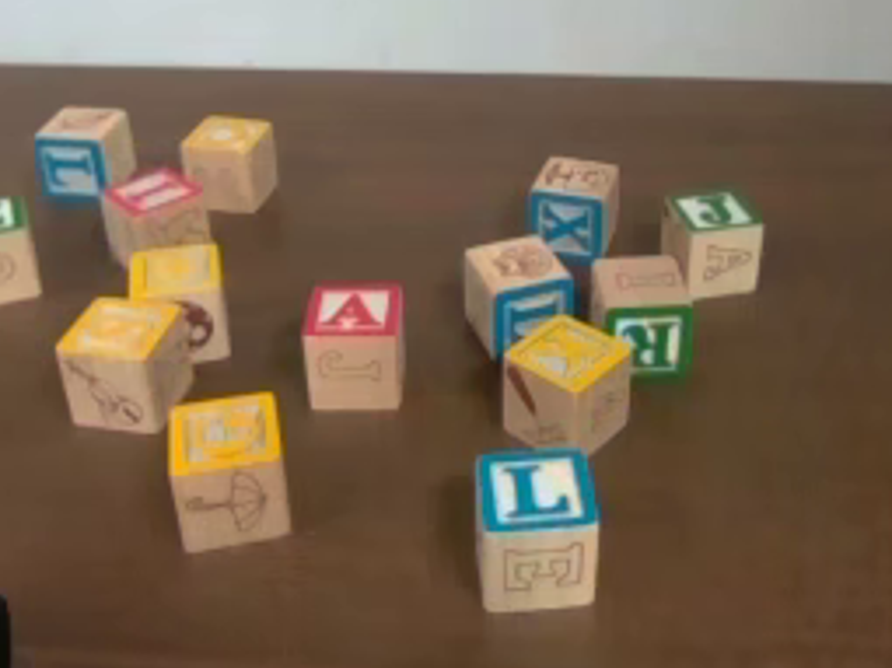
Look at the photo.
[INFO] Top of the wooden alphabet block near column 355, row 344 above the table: 3.5 cm
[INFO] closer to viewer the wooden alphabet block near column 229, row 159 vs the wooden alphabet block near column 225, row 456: the wooden alphabet block near column 225, row 456
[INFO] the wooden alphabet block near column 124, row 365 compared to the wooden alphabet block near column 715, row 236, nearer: the wooden alphabet block near column 124, row 365
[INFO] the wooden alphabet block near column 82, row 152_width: 4.1 cm
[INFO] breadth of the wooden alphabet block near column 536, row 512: 3.1 cm
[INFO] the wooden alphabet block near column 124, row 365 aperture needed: 4.0 cm
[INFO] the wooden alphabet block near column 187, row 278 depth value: 39.6 cm
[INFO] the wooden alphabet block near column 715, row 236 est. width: 3.7 cm
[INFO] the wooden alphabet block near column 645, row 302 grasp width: 3.4 cm
